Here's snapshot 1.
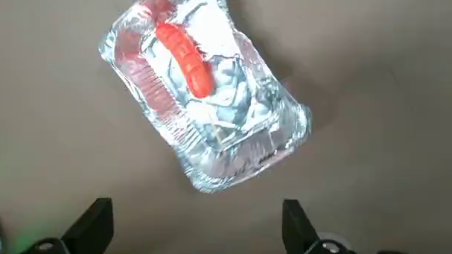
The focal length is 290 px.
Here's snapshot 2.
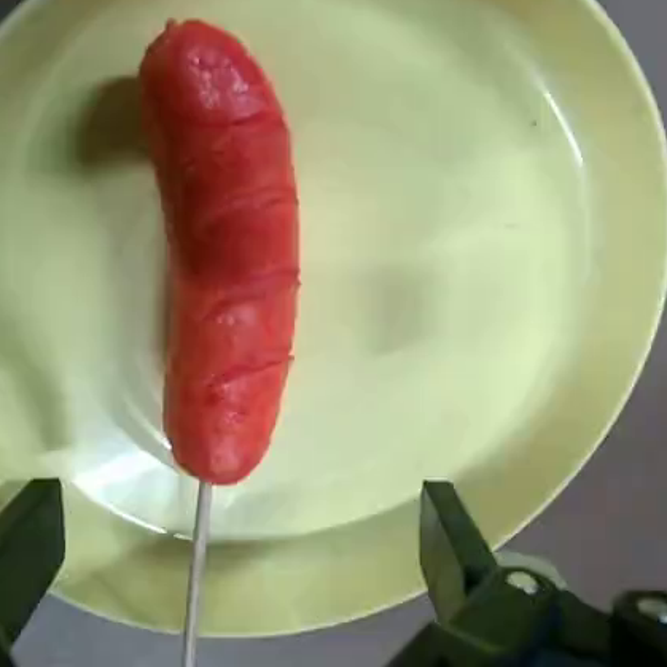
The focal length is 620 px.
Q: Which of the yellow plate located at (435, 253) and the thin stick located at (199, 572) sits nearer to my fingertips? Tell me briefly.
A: It's the thin stick.
